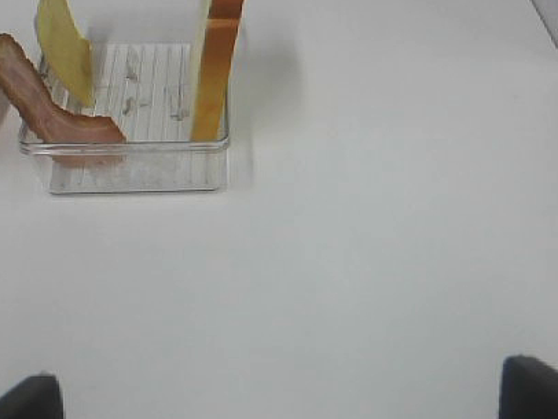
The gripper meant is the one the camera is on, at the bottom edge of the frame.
Could you estimate how far the bacon strip at pixel 57,125 is from the fingertips of the gripper? 0.370 metres
